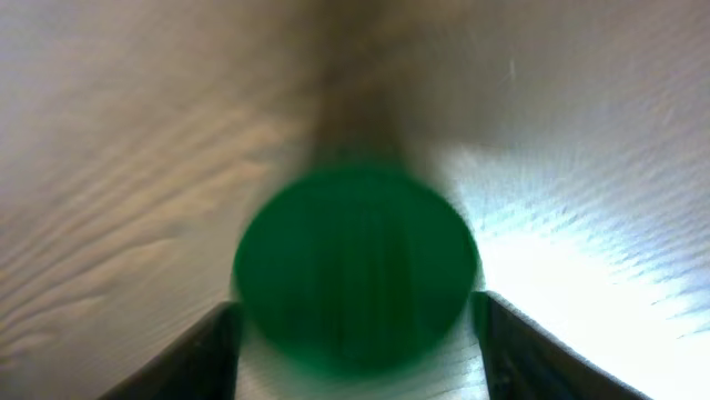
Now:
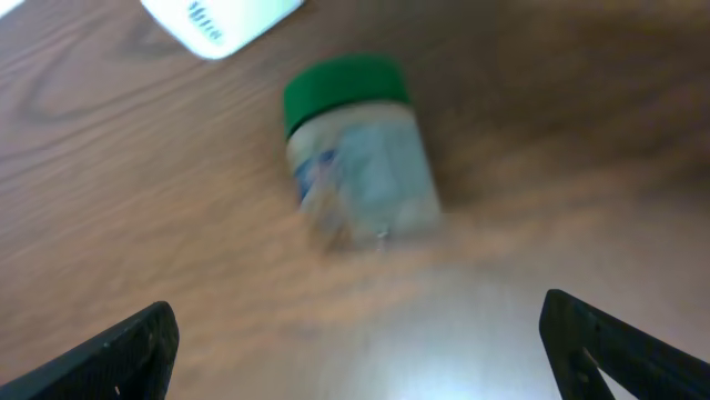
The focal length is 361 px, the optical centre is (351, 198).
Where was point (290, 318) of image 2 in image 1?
[255, 137]
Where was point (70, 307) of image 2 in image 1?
[44, 187]
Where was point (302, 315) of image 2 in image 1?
[267, 130]
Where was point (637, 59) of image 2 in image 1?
out of view
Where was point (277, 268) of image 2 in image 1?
[227, 84]
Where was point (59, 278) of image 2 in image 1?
[21, 161]
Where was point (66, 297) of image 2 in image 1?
[36, 178]
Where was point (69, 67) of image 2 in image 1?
out of view
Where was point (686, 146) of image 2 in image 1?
out of view
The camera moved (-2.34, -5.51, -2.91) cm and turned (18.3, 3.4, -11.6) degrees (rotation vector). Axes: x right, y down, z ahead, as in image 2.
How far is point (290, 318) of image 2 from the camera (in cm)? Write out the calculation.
In image 1: (255, 137)
Lens distortion: small
With the camera's turn undone = (255, 137) rotated by (-18.3, -3.4, 11.6) degrees = (236, 232)
Disparity in y = 232 - 318 = -86 px
Pixels from centre = 232 - 198 = 34 px
Depth = (focal length * move down - pixels from centre * move ahead) / disparity = (361 * (-5.51) - 34 * (-2.91)) / (-86) = (-1989.11 - (-98.94)) / (-86) = -1890.17 / (-86) = 22.0 cm
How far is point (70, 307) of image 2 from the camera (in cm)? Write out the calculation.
In image 1: (44, 187)
Lens distortion: small
With the camera's turn undone = (44, 187) rotated by (-18.3, -3.4, 11.6) degrees = (-2, 237)
Disparity in x = -2 - 70 = -72 px
Pixels from centre = -2 - 351 = -353 px
Depth = (focal length * move right - pixels from centre * move ahead) / disparity = (361 * (-2.34) - (-353) * (-2.91)) / (-72) = (-844.74 - 1027.23) / (-72) = -1871.97 / (-72) = 26.0 cm
